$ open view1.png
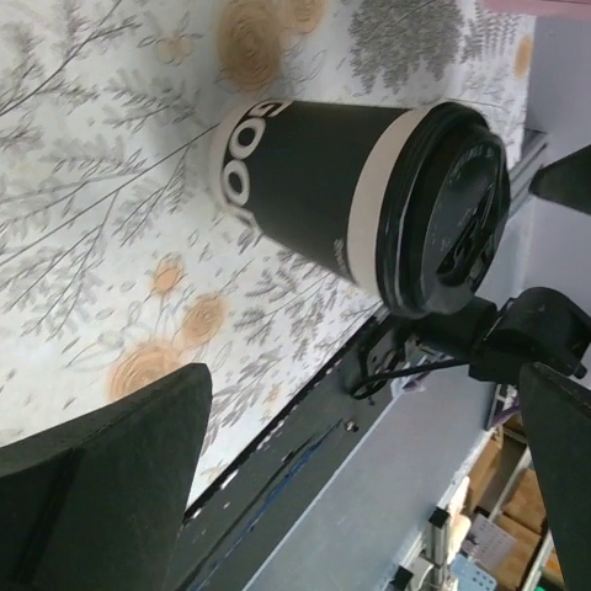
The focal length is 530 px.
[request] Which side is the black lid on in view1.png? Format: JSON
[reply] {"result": "right"}
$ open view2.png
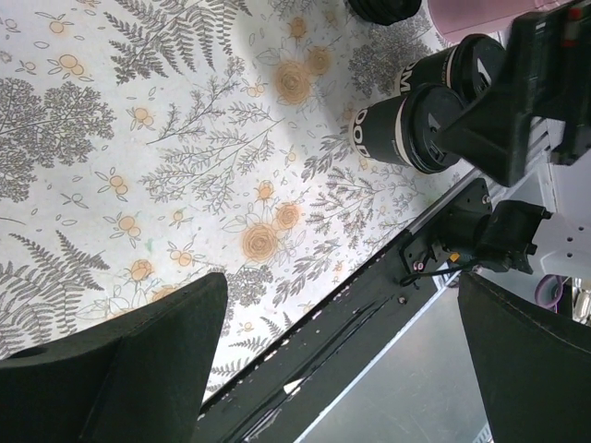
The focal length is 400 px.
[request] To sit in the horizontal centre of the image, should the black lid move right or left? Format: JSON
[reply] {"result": "left"}
